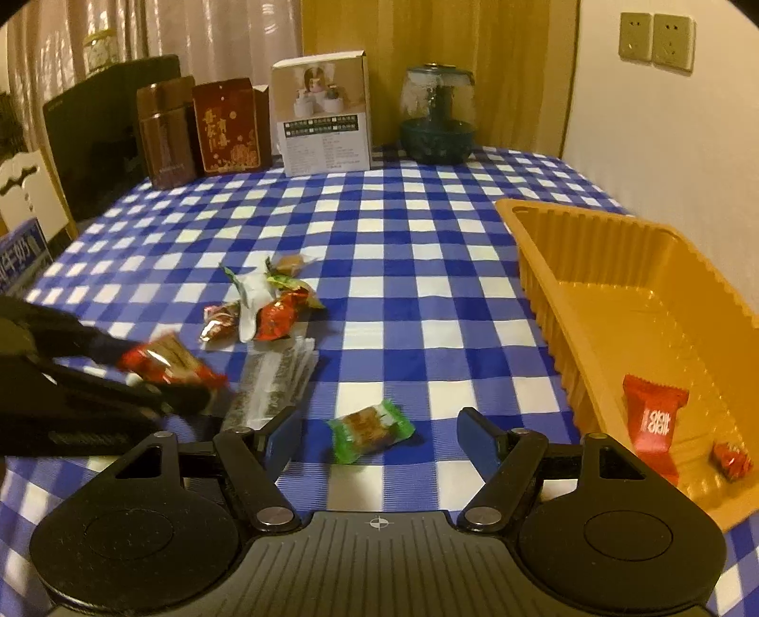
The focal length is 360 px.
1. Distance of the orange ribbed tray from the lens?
10.9 in.
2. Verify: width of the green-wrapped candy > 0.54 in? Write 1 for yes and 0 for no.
1
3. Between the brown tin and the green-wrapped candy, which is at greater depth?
The brown tin.
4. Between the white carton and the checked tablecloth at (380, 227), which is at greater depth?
The white carton.
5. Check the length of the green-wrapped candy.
1.6 in.
